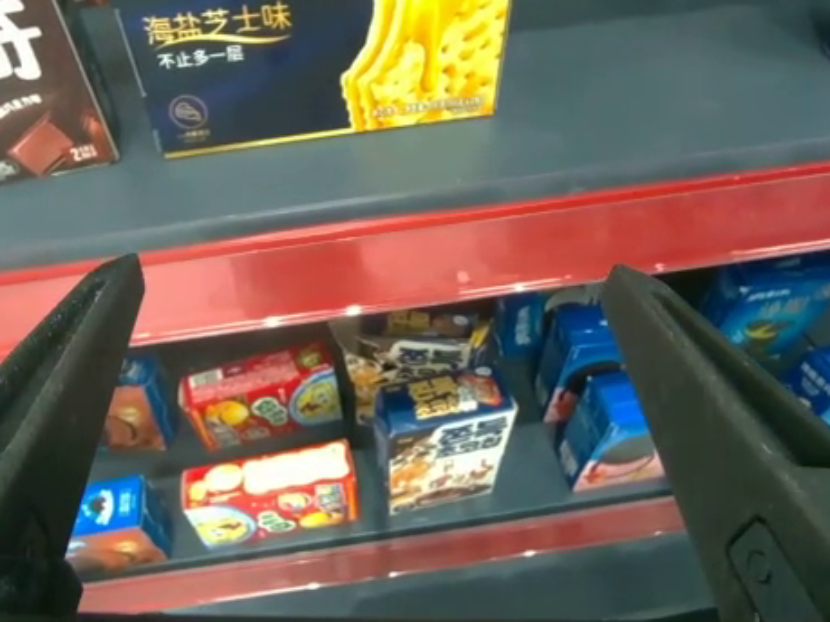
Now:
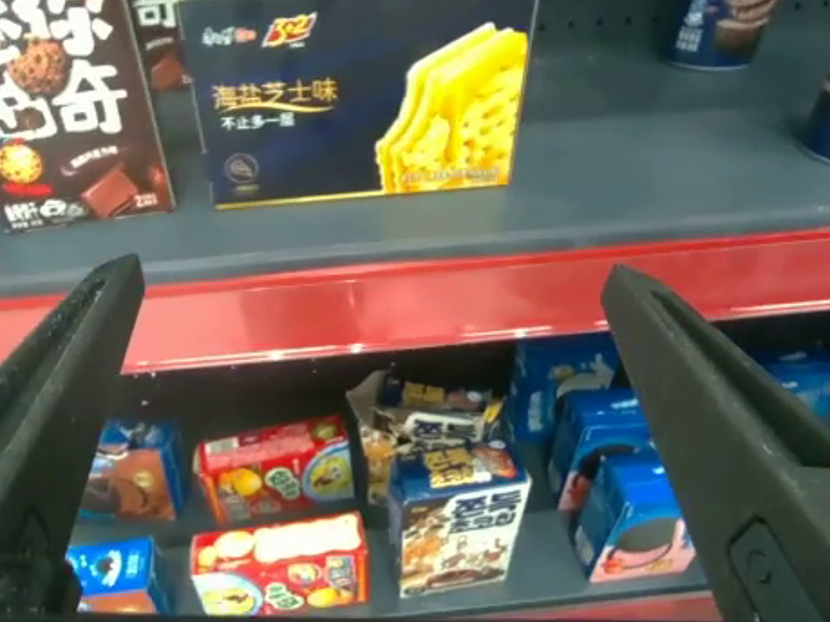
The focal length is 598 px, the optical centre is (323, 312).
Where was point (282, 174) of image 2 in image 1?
[236, 116]
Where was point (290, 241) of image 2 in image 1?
[248, 198]
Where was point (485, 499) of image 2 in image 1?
[471, 427]
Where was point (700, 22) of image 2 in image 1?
out of view
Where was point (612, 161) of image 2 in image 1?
[611, 78]
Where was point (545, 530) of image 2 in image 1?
[530, 447]
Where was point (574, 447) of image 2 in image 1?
[561, 365]
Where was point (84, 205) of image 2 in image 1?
[13, 163]
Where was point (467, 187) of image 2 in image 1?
[447, 119]
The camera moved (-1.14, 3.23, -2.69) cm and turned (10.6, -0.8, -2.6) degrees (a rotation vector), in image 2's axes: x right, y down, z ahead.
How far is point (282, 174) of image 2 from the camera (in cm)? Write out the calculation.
Same point in image 1: (236, 116)
Lens distortion: small
Corrected for the turn = (236, 116) rotated by (-10.6, 0.8, 2.6) degrees = (254, 230)
Parallax in y = 230 - 174 = 56 px
Pixels from centre = 230 - 312 = -82 px
Depth = (focal length * move down - pixels from centre * move ahead) / parallax = (598 * 3.23 - (-82) * (-2.69)) / 56 = (1931.54 - 220.58) / 56 = 1710.96 / 56 = 30.6 cm
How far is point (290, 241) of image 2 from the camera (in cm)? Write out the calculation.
Same point in image 1: (248, 198)
Lens distortion: small
Corrected for the turn = (248, 198) rotated by (-10.6, 0.8, 2.6) degrees = (260, 307)
Parallax in y = 307 - 241 = 66 px
Pixels from centre = 307 - 312 = -5 px
Depth = (focal length * move down - pixels from centre * move ahead) / parallax = (598 * 3.23 - (-5) * (-2.69)) / 66 = (1931.54 - 13.45) / 66 = 1918.09 / 66 = 29.1 cm
